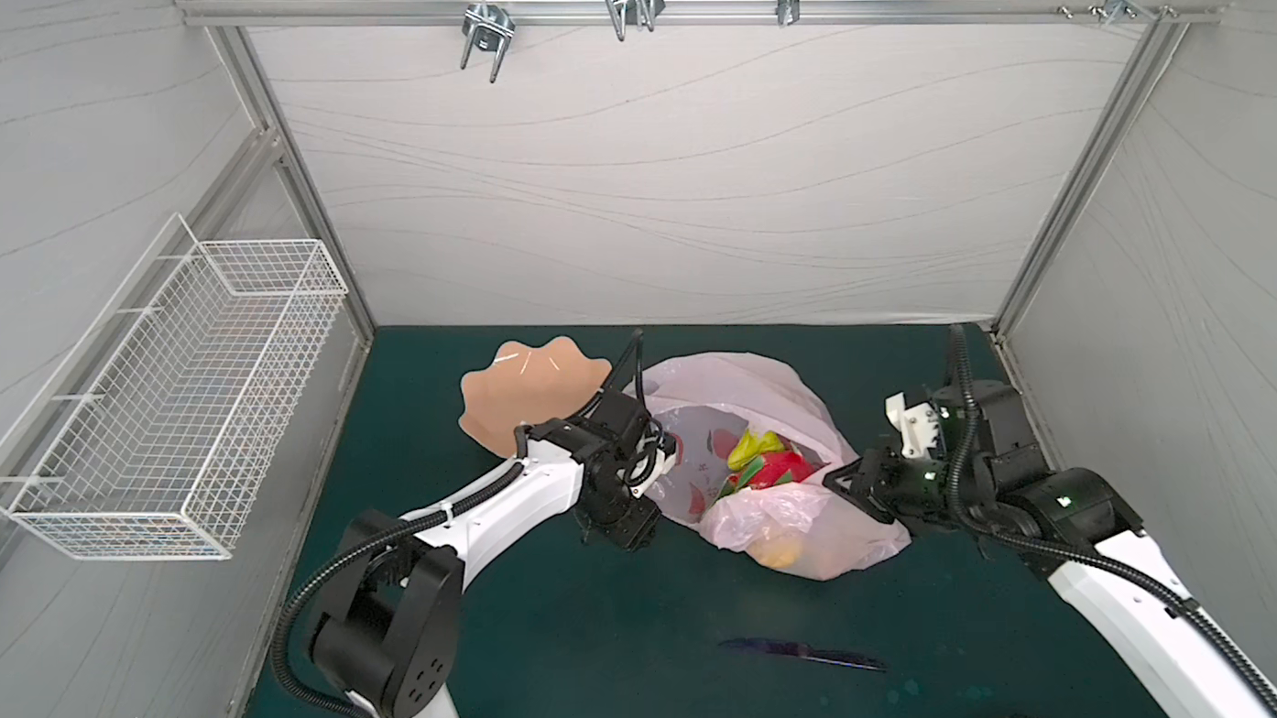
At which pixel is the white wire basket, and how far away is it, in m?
(151, 437), 0.693 m
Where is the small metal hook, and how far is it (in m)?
(788, 3), 0.809 m
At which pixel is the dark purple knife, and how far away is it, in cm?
(823, 655), 87.2 cm
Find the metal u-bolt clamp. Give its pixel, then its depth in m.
(488, 24), 0.808 m
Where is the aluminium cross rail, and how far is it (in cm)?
(600, 3), 68.9 cm
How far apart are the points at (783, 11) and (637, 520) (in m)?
0.634
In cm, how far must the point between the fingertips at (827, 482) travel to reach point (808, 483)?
2.2
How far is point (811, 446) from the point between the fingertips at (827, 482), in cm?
4.5
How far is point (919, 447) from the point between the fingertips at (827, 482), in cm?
11.0
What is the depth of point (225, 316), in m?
0.803
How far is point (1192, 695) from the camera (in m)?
0.435
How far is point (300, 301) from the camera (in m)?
0.725
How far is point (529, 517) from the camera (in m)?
0.579
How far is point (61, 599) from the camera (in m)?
0.623
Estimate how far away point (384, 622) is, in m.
0.485
